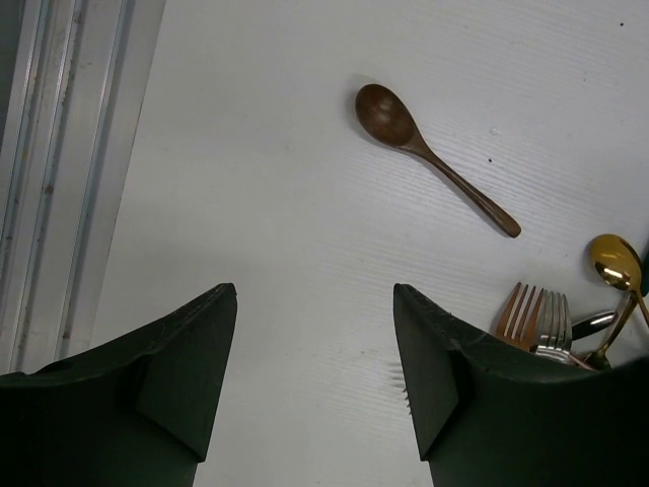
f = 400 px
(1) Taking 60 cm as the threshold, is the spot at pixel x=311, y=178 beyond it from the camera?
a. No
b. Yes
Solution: a
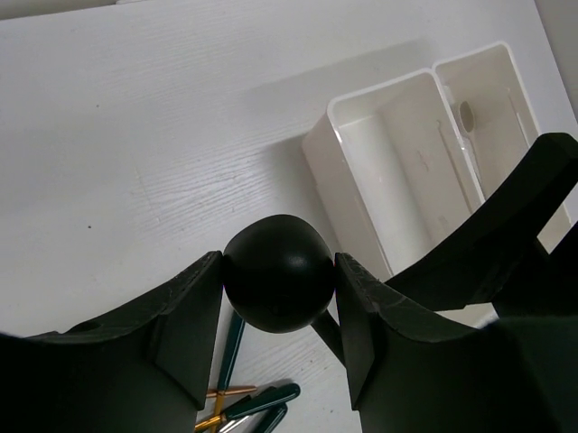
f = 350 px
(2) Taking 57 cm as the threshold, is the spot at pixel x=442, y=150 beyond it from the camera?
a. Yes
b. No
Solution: b
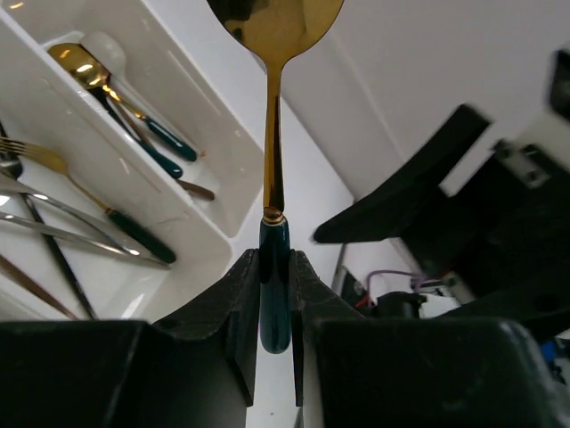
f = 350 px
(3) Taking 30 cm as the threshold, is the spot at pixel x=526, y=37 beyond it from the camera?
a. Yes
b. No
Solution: a
